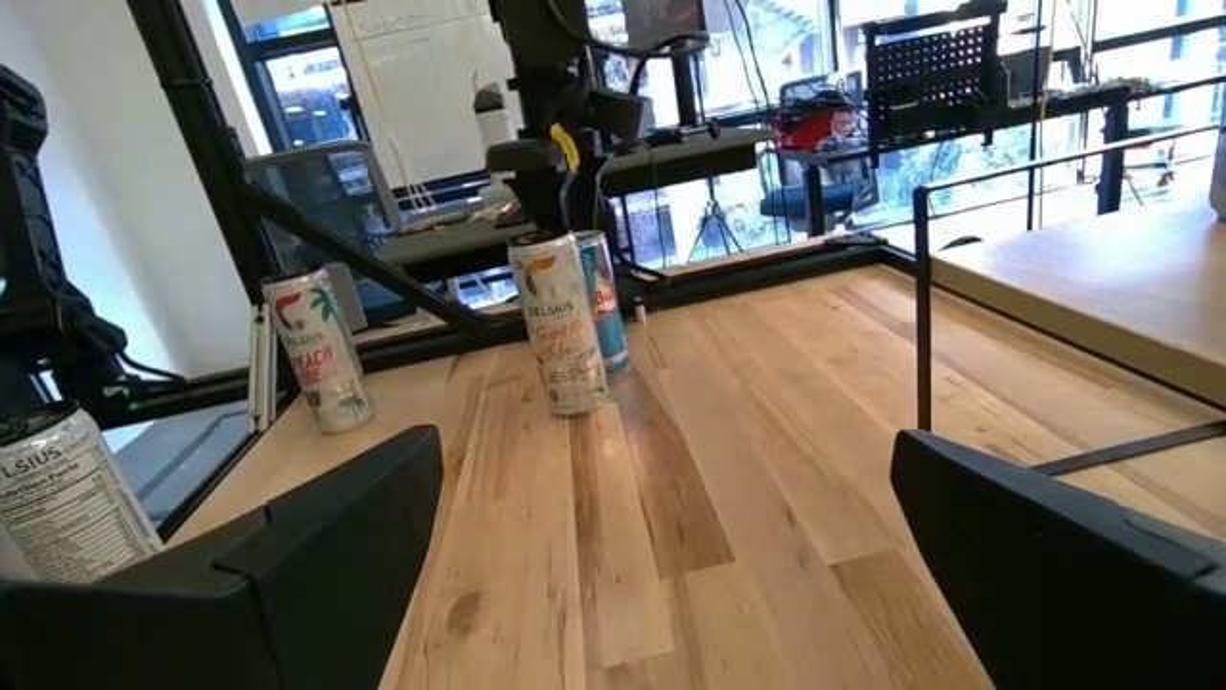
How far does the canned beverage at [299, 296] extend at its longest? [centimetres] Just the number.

15.5

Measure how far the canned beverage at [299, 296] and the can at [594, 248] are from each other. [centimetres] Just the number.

26.8

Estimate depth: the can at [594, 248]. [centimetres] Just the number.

55.6

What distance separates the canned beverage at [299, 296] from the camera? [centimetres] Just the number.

55.3

